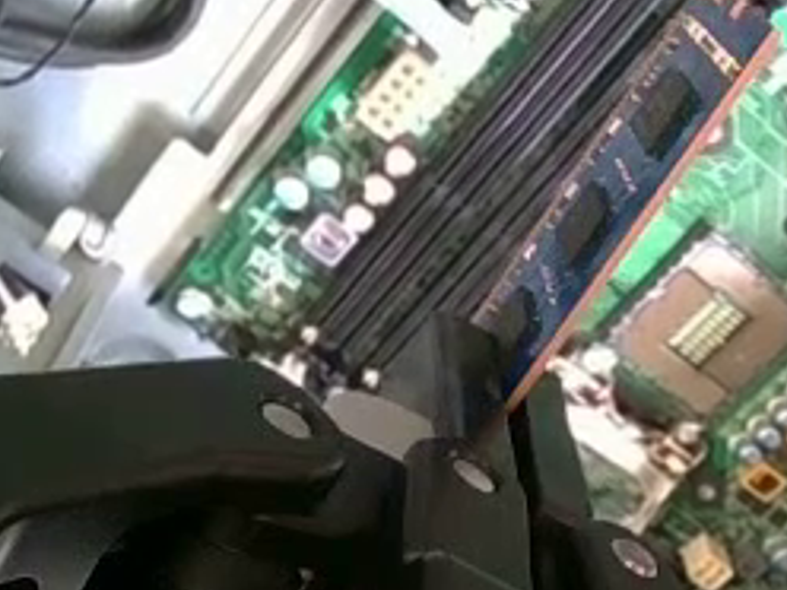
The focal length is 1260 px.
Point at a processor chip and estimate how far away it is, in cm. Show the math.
Position in the image: (715, 325)
Edges: (657, 385), (760, 277)
Size in the image = √((760 − 657)² + (385 − 277)²) = 149 px
Real size ≈ 3.9 cm
Depth = focal length × real size ÷ size in the image = 1260 × 3.9 ÷ 149 = 33.0 cm
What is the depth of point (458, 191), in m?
0.311
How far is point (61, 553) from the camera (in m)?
0.095
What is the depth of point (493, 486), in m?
0.128
